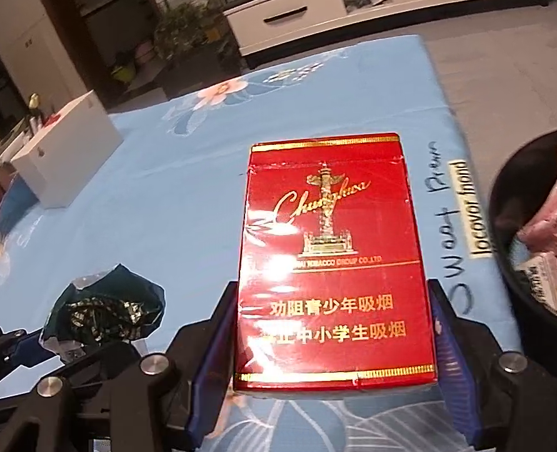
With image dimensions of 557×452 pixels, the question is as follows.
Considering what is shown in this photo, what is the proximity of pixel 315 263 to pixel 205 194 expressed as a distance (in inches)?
13.02

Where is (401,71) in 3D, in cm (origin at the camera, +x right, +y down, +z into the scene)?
(15.8, -20.2, 45.6)

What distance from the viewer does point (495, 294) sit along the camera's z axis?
0.211 m

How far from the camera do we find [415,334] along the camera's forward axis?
0.096m

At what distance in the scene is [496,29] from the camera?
1.357 m

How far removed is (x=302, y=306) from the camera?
0.354 ft

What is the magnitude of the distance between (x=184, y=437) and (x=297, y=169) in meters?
0.093

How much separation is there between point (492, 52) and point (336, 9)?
2.674 feet

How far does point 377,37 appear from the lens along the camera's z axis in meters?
1.691

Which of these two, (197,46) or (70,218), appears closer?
(70,218)

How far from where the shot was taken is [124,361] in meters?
0.185

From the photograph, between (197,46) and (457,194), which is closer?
(457,194)

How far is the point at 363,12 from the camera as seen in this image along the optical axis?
1653mm

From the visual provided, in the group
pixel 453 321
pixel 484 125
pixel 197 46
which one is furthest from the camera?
pixel 197 46

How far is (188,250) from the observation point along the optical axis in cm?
37.0

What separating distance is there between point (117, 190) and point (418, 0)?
170.5 centimetres

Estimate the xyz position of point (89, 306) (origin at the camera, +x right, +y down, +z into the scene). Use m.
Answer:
(-0.103, 0.044, 0.187)

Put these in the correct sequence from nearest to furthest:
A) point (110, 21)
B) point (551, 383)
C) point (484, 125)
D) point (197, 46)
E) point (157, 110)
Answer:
point (551, 383) → point (157, 110) → point (484, 125) → point (197, 46) → point (110, 21)

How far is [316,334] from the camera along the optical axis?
0.338ft

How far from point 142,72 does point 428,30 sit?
2616mm

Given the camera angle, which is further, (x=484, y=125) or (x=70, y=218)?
(x=484, y=125)

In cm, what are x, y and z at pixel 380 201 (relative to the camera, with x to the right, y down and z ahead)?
(3.2, -0.8, 12.0)

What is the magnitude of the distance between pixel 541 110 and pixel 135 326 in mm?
1168
